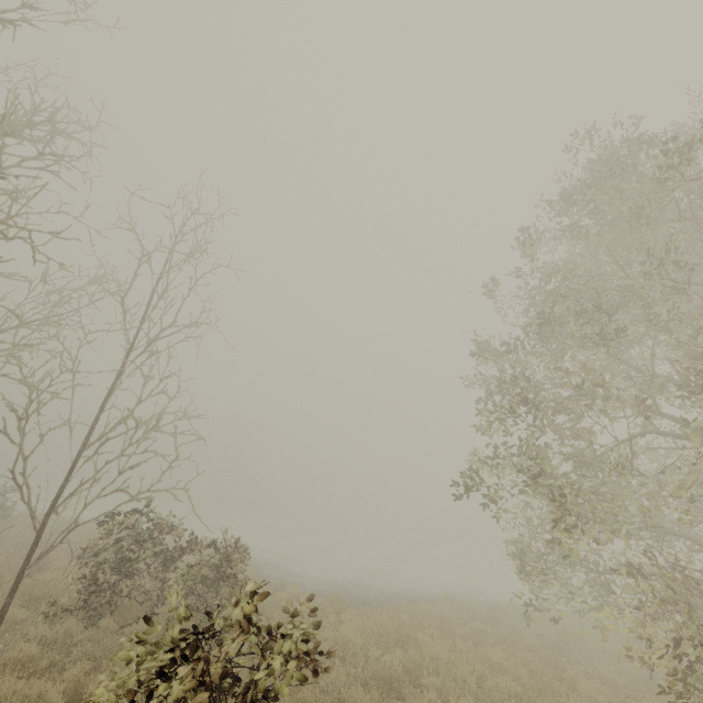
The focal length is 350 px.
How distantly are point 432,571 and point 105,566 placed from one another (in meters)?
22.7

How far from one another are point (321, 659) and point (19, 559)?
11390 millimetres

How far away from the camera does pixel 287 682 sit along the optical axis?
2850 millimetres

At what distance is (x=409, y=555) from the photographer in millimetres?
32188

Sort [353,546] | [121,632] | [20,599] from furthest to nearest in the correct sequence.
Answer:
[353,546] > [20,599] > [121,632]

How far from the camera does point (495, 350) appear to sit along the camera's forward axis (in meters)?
10.9

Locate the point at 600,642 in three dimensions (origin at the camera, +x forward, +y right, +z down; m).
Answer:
(12.24, 8.67, 10.12)

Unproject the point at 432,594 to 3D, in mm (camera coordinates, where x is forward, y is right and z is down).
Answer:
(17203, 3951, 11908)

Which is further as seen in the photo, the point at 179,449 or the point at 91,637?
the point at 179,449

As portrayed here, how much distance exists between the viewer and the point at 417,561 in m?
28.9

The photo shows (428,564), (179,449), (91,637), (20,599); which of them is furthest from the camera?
(179,449)

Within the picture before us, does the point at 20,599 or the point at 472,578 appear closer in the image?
the point at 20,599

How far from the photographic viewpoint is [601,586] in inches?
376

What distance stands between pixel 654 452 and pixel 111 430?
15.3 meters

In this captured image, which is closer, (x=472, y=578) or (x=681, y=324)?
(x=681, y=324)

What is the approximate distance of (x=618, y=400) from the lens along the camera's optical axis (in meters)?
7.18

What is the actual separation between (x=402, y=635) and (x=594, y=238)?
11.7 m

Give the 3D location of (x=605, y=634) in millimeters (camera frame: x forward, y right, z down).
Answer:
(6258, 4527, 5036)

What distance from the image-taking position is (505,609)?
1452 cm

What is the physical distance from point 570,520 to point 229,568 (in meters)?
8.22
